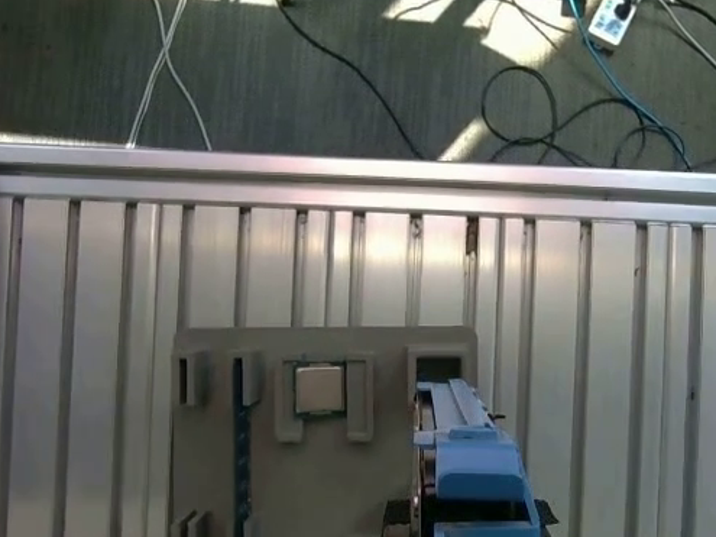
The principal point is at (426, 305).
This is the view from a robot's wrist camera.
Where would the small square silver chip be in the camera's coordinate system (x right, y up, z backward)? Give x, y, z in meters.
(-0.072, -0.054, -0.382)

